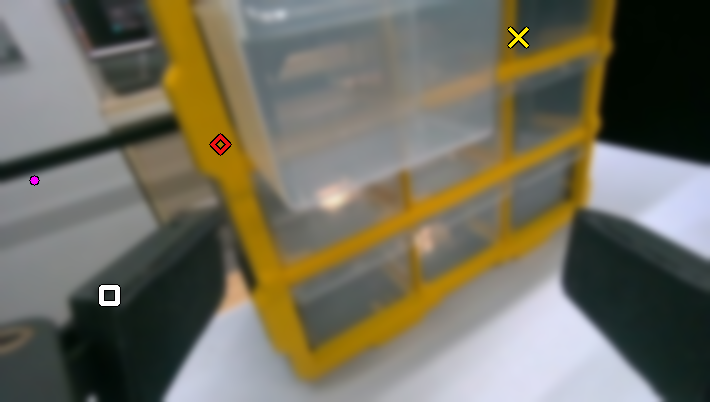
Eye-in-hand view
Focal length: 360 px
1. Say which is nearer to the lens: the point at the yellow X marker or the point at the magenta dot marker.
point at the yellow X marker
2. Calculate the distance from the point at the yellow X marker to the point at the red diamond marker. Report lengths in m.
0.265
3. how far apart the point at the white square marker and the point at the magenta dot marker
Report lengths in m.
1.436
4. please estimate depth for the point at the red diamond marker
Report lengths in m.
0.205
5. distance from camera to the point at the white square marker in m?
0.054
